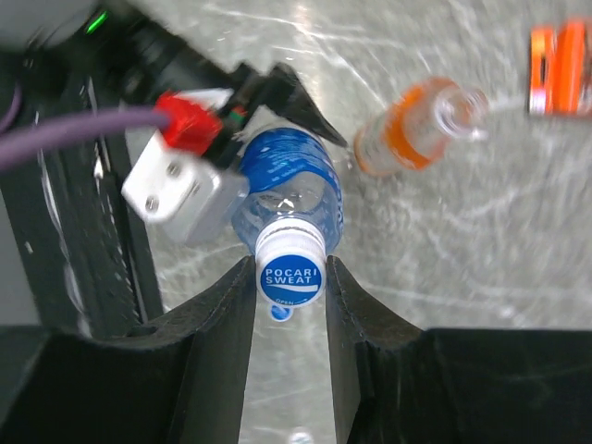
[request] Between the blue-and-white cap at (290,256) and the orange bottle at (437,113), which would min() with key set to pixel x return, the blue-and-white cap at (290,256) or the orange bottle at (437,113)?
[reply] the blue-and-white cap
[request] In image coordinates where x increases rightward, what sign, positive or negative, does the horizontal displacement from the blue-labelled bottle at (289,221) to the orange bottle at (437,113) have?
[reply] positive
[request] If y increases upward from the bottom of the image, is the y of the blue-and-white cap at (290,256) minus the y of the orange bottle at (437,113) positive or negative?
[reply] negative
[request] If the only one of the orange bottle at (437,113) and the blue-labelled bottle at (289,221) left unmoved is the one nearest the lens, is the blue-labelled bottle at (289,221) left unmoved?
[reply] yes
